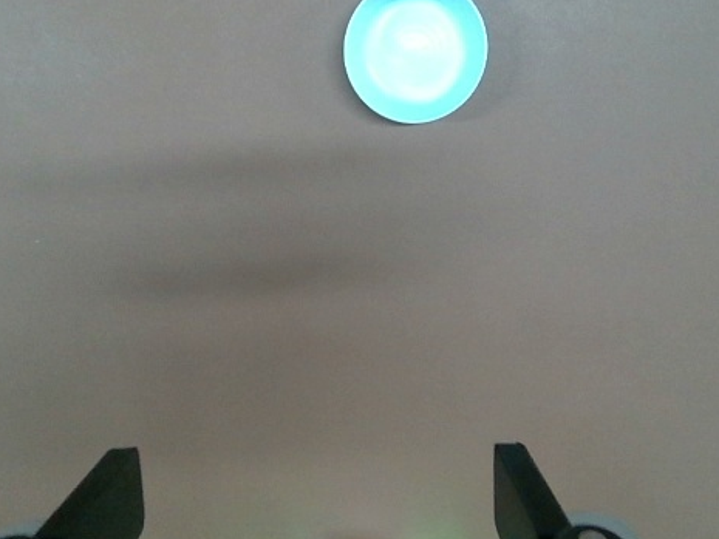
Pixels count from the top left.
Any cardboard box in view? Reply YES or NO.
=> NO
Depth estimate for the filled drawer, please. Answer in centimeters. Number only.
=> not in view
